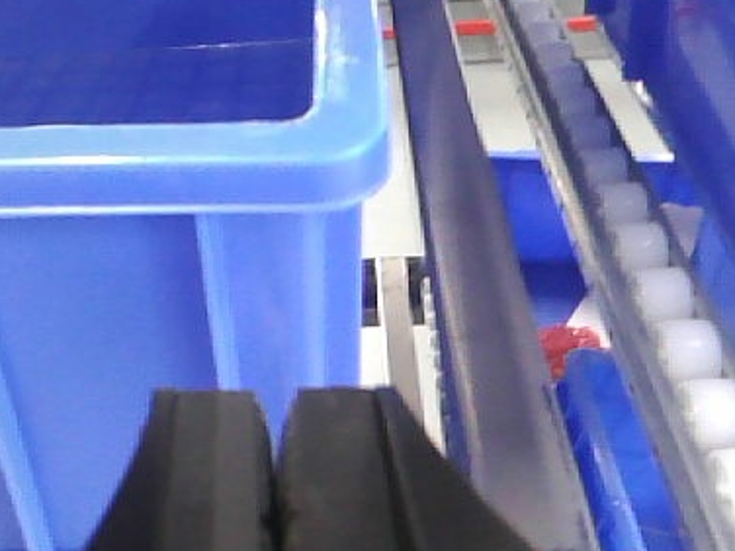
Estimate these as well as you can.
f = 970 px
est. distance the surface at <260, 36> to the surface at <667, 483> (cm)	40
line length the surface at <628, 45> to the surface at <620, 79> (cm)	2
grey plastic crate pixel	Not in view
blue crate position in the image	<20, 143>
